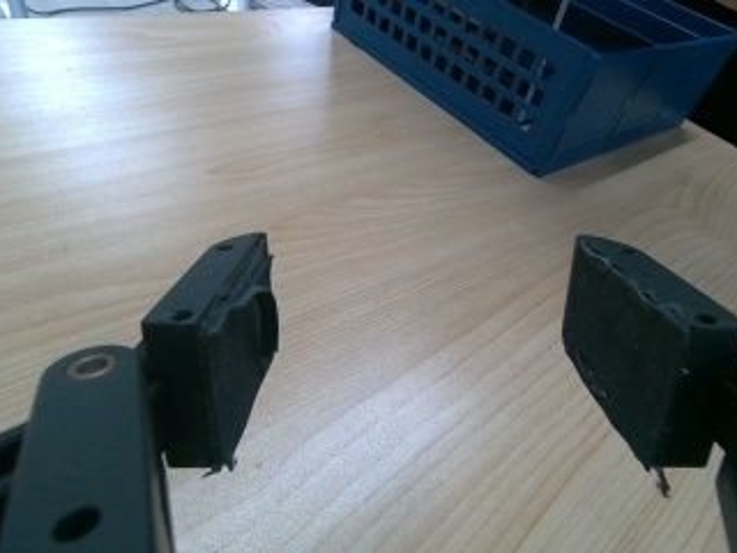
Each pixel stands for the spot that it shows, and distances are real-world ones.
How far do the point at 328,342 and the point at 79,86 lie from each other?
237 millimetres

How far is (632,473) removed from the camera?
0.200 meters

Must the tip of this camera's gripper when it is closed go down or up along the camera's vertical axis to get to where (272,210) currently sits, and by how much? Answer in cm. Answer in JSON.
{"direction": "up", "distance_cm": 3.0}

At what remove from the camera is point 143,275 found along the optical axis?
222 millimetres

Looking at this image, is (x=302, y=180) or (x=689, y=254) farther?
(x=689, y=254)

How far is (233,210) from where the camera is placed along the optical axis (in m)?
0.263

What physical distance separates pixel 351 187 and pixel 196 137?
0.097 m

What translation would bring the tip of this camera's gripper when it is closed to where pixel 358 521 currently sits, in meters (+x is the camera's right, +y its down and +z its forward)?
(-0.013, 0.087, 0.060)

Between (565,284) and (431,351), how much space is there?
101mm

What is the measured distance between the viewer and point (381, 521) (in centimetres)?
16.9

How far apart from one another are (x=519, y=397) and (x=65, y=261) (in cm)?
20.5

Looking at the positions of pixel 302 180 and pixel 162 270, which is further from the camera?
pixel 302 180

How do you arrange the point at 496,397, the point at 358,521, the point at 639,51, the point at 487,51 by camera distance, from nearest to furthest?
the point at 358,521, the point at 496,397, the point at 639,51, the point at 487,51

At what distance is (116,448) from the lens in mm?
58

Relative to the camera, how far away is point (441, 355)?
0.732 ft

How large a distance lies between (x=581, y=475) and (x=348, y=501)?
0.094m

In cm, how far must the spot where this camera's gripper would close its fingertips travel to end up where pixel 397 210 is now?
18.7

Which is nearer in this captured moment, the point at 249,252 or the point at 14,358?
the point at 249,252

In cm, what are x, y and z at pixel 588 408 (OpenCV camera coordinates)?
(9.8, 5.9, 21.8)

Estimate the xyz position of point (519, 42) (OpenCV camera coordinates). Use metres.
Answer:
(0.101, -0.156, 0.328)

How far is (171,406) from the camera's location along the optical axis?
7.6 centimetres

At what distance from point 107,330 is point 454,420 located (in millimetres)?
143

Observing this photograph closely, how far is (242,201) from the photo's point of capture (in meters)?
0.269

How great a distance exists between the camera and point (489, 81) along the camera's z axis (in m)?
0.357

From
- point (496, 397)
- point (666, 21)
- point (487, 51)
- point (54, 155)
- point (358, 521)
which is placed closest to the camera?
point (358, 521)

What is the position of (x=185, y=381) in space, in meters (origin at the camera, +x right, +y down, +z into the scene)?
(-0.027, 0.015, 0.075)

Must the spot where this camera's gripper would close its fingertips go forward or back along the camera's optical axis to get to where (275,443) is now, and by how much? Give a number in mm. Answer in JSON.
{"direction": "forward", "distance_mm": 74}
